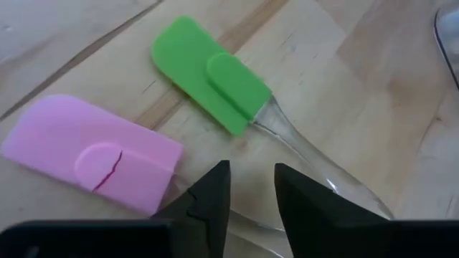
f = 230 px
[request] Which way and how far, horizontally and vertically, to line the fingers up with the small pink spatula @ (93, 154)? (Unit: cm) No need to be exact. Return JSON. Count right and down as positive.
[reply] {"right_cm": -6, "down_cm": -2}
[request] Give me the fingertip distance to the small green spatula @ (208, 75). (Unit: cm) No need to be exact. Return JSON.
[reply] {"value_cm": 5}
